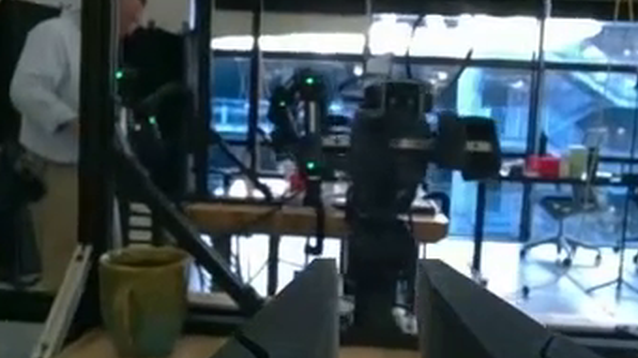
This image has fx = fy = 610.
Operator: The bin width? Round it. Reply in plain English.
Robot: The bin is approximately 9 centimetres in width.
Operator: How much does the bin measure along its longest side? Round it. Reply in plain English.
Robot: The span of the bin along its longest direction is 13 centimetres.
Operator: How far is the bin from me, looking through this camera? Round it. Reply in plain English.
Robot: Measured from the camera, the bin is 64 centimetres away.
